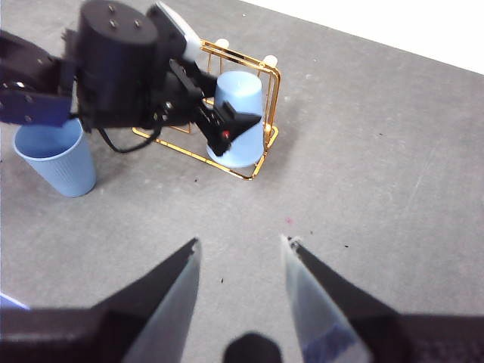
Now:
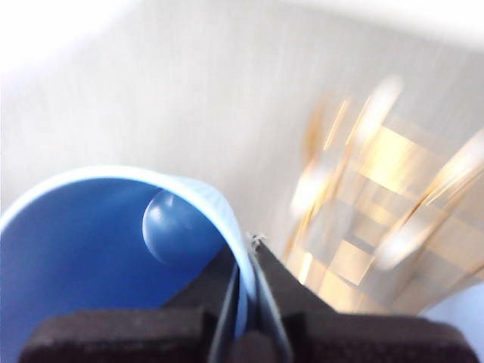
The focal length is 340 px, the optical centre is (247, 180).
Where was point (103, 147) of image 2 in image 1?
out of view
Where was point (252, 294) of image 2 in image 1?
moved
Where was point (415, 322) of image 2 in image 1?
on the gripper
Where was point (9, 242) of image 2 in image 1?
out of view
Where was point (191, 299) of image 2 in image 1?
on the gripper
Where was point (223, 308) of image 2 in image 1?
on the gripper
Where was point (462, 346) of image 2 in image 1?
on the gripper
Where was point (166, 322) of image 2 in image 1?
on the gripper
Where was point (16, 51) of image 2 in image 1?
out of view
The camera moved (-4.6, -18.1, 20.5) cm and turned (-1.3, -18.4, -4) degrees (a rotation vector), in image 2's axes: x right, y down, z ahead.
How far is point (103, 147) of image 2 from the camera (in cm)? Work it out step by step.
Same point in image 1: out of view, so can't triangulate
Depth ≈ 53.5 cm
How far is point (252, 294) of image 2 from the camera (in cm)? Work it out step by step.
Same point in image 1: it moved, so can't triangulate
Depth ≈ 10.3 cm
